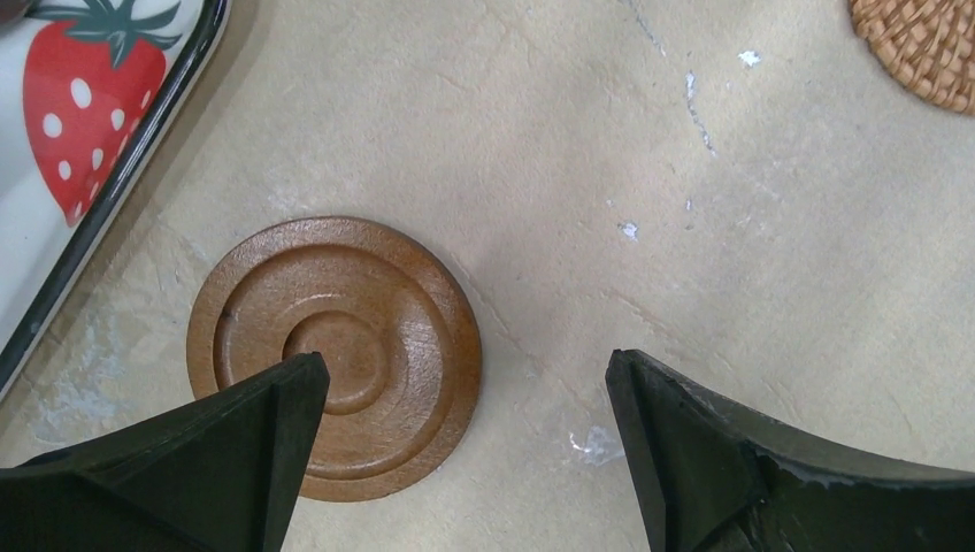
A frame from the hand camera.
Which is closer to the hand's fingertips, the wooden coaster located at (330, 286) or the tan coaster located at (919, 31)?
Answer: the wooden coaster
